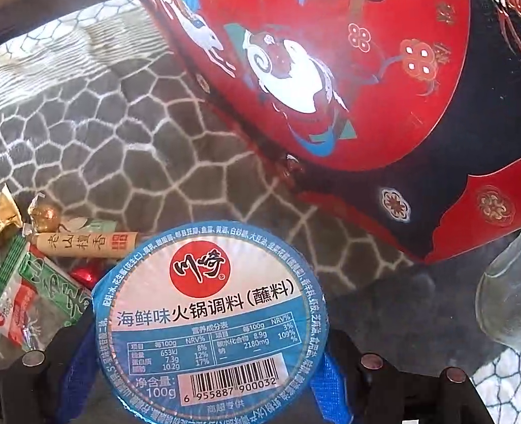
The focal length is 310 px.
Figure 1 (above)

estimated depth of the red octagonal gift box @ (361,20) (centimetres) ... 6.7
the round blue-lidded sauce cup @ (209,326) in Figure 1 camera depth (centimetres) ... 9.1
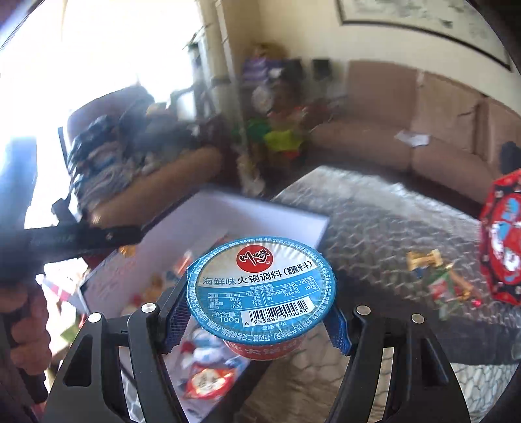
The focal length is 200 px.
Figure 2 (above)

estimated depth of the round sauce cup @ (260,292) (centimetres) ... 9.0
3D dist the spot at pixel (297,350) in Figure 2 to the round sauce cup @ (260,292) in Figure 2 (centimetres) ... 22.5
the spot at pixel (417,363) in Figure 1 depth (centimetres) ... 16.8
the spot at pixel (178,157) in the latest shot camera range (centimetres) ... 88.6
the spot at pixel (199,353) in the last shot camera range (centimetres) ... 22.5
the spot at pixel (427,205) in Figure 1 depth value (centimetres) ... 9.3
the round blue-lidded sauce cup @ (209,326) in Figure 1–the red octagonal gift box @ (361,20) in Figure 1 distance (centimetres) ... 9.7
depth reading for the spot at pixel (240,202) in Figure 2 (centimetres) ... 38.0
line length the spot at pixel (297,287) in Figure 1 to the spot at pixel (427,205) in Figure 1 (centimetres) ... 5.1
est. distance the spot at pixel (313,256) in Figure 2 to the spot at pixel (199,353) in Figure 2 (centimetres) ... 23.6
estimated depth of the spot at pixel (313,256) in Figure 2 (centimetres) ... 10.3
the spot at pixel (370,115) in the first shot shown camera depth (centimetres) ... 9.2
